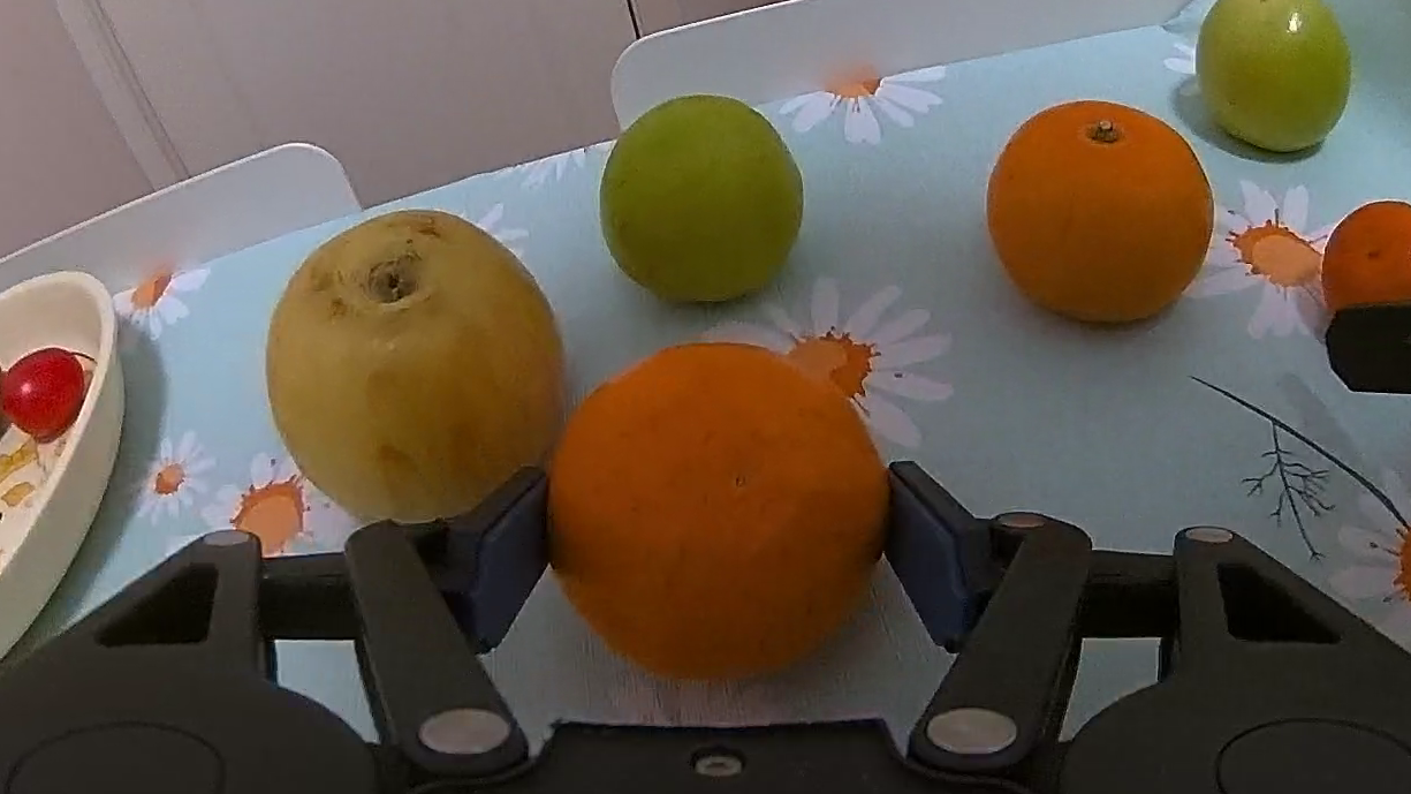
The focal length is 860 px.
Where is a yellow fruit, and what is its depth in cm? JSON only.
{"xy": [414, 367], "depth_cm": 16.4}
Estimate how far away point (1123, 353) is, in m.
0.191
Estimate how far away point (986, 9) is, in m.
0.288
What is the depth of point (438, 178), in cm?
127.0
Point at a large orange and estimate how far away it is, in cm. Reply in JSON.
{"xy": [720, 497], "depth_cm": 12.3}
